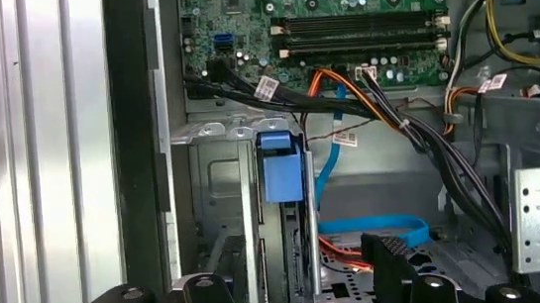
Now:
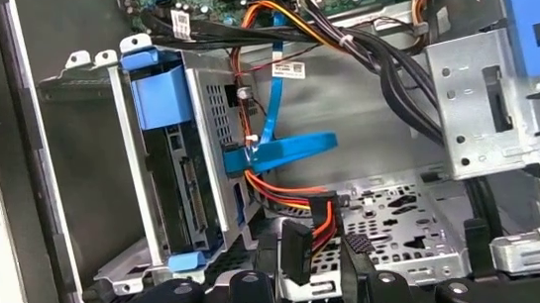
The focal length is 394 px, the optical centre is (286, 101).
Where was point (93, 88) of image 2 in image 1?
hidden
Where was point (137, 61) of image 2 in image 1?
[275, 144]
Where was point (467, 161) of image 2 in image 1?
[529, 260]
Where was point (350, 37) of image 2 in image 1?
[407, 121]
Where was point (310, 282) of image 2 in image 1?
out of view
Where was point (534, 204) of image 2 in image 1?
out of view
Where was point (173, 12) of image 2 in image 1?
[264, 77]
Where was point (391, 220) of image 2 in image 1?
hidden
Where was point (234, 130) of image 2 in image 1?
hidden
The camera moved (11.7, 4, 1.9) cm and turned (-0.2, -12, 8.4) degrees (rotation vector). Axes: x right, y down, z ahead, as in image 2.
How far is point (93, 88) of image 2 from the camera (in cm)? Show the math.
Same point in image 1: hidden, so can't triangulate
Depth by eye ≈ 28.1 cm
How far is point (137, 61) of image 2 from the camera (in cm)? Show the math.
Same point in image 1: (275, 144)
Lens distortion: small
Corrected for the turn = (275, 144) rotated by (0.2, 12, -8.4) degrees = (364, 138)
Parallax in x = 364 - 137 = 227 px
Pixels from centre = 364 - 286 = 78 px
Depth = (focal length · move right - pixels from centre · move ahead) / parallax = (394 · 11.7 - 78 · 1.9) / 227 = (4609.8 - 148.2) / 227 = 4461.6 / 227 = 19.7 cm
